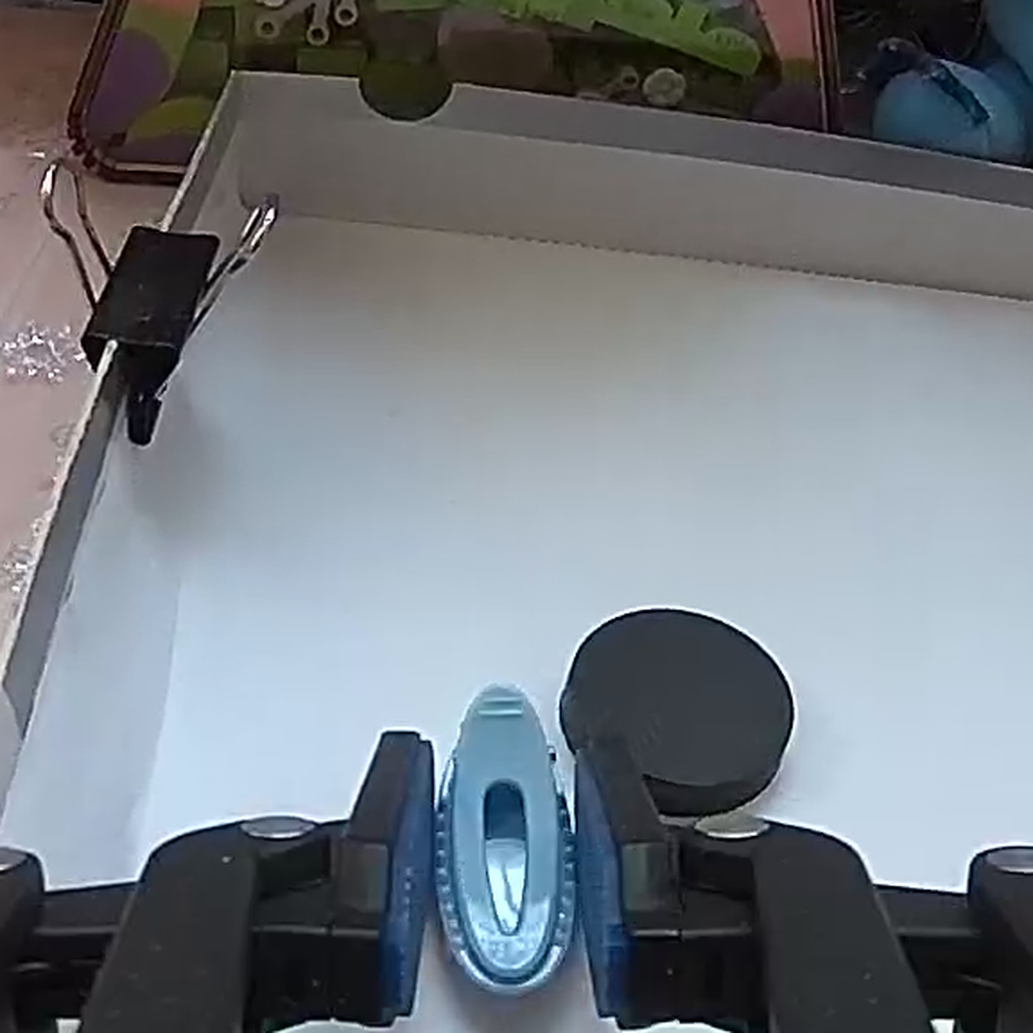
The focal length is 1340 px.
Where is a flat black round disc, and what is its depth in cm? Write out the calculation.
Position in the image: (682, 711)
Opposite edges: (586, 639), (775, 776)
Size in the image = √((775 - 586)² + (776 - 639)²) = 233 px
Real size ≈ 3.4 cm
Depth = focal length · real size / size in the image = 1340 · 3.4 / 233 = 19.6 cm
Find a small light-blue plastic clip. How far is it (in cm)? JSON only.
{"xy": [506, 872], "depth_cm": 14.9}
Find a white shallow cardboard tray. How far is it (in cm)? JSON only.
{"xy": [881, 463], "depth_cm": 25.1}
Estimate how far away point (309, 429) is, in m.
0.233
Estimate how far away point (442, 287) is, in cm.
27.5
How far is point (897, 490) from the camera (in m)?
0.245
